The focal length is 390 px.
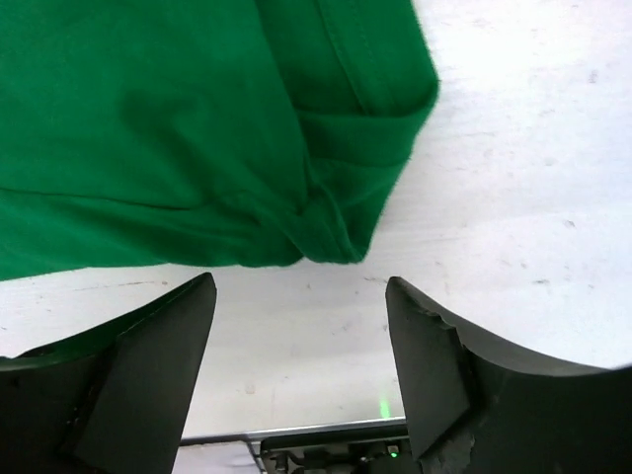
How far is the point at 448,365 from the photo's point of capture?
0.083m

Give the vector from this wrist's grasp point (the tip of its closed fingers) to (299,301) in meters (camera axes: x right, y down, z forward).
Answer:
(-0.002, 0.013, 0.043)

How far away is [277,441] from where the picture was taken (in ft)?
0.949

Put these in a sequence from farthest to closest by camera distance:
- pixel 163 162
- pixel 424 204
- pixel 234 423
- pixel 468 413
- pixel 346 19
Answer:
pixel 234 423 > pixel 424 204 > pixel 163 162 > pixel 346 19 > pixel 468 413

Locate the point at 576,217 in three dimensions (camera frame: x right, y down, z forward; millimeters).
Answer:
(115, -11, 170)

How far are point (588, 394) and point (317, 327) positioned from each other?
0.167 m

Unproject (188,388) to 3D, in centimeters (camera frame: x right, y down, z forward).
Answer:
(-4.0, 4.6, 12.1)

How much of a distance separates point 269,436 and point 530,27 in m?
0.285

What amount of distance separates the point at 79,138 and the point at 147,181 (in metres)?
0.025

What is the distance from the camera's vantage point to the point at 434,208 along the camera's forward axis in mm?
162

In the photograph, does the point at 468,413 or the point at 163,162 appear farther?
the point at 163,162

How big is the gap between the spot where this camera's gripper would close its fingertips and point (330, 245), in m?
0.022

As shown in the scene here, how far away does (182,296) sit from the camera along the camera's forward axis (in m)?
0.118

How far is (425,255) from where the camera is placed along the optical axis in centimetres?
17.8

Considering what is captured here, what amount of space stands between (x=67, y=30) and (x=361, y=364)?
0.674ft

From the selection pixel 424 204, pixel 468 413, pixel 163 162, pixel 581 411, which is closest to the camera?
pixel 581 411

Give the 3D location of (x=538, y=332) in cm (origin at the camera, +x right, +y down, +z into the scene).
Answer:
(12.9, 5.2, 22.3)

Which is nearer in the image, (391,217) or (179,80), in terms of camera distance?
(179,80)

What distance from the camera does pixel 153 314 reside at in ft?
0.333

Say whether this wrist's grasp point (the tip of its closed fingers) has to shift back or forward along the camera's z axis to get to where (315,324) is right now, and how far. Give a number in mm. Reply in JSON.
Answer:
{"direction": "forward", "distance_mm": 55}

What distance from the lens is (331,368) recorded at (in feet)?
0.760

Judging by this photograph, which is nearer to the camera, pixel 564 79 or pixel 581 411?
pixel 581 411

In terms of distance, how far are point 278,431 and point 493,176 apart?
0.745ft

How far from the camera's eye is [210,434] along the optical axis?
274mm

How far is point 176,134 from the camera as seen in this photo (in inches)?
5.16

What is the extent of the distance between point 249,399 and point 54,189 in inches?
6.68

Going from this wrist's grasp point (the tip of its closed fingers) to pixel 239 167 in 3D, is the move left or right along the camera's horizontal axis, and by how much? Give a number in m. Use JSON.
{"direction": "left", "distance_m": 0.021}
